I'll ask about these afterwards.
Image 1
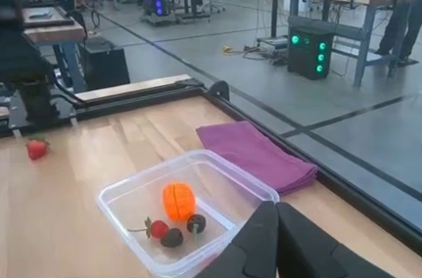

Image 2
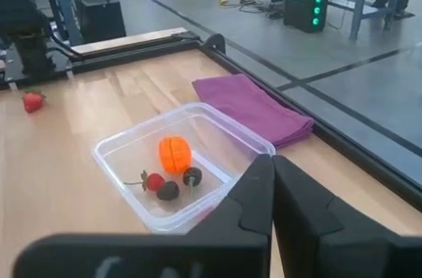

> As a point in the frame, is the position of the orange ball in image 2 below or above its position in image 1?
above
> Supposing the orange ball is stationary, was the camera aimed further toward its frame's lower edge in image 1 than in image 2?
no
